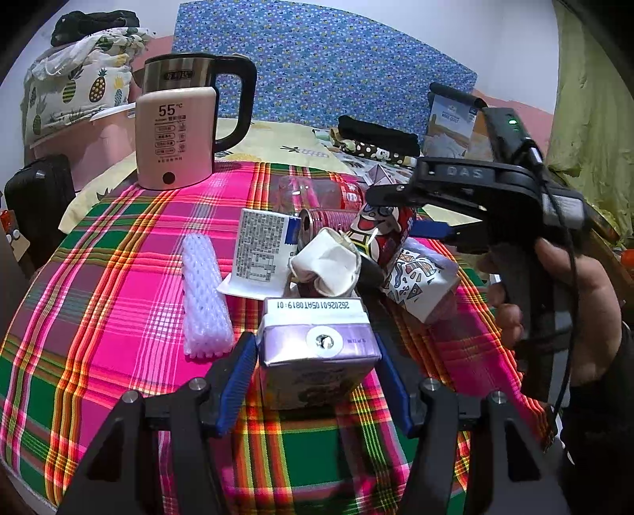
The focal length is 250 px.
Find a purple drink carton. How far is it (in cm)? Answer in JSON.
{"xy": [317, 353], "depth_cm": 9.6}
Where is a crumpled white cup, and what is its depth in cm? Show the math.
Location: (329, 266)
Edges: (301, 249), (358, 277)
Size in the image = sqrt((358 - 301)**2 + (277 - 249)**2) = 64 px
Actual size ~ 3.7 cm
Distance from the camera = focal length * actual size / size in the image = 250 * 3.7 / 64 = 14.5 cm
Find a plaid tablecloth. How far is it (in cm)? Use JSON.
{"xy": [119, 277], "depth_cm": 17.5}
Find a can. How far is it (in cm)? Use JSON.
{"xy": [384, 234], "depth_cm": 18.0}
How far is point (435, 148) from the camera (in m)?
1.225
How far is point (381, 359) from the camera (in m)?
0.098
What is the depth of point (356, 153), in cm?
100.6
